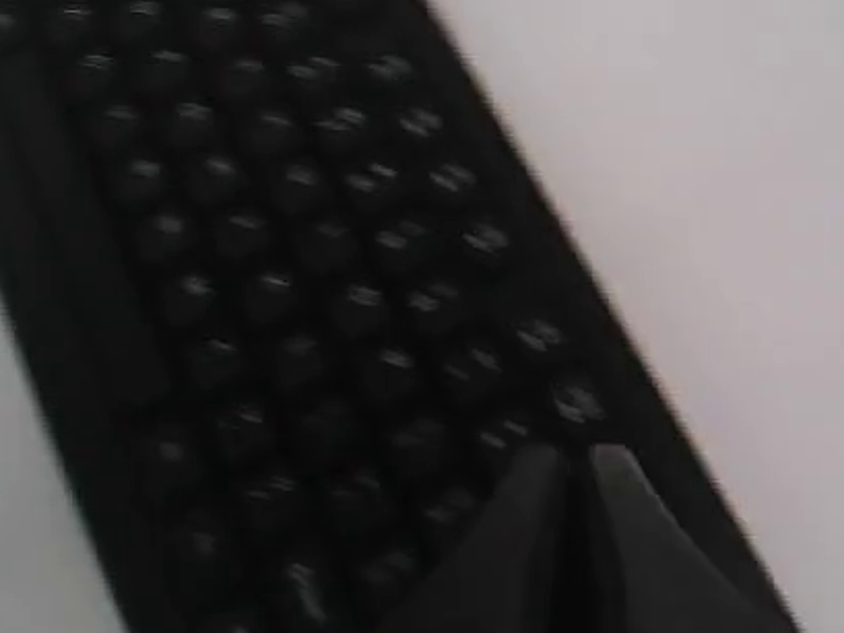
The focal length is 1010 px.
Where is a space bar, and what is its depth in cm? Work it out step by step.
Location: (75, 217)
Endpoints: (52, 240), (108, 219)
Size in pixels = sqrt((108 - 52)**2 + (240 - 219)**2) = 60 px
Physical size ~ 1.6 cm
Distance = focal length * physical size / size in pixels = 1010 * 1.6 / 60 = 26.9 cm
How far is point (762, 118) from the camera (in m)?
0.289
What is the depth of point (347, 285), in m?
0.256
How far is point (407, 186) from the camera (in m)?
0.264
